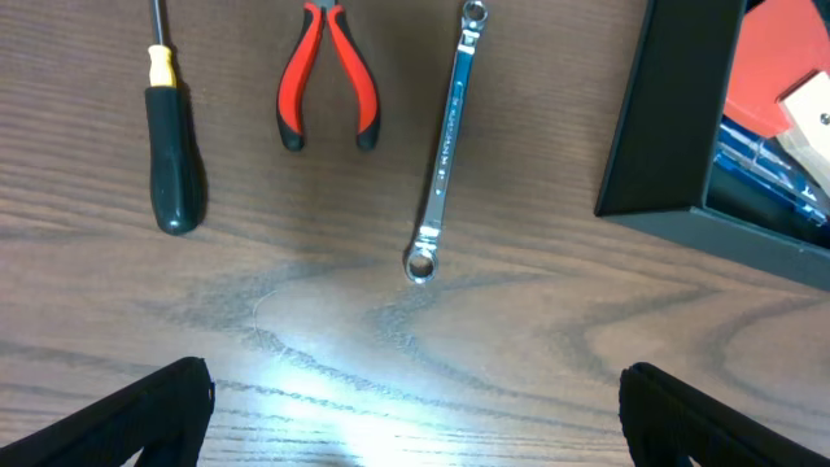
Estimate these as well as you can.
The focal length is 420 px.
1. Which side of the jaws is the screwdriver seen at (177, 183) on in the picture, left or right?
Left.
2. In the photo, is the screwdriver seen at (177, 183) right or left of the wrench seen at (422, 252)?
Left.
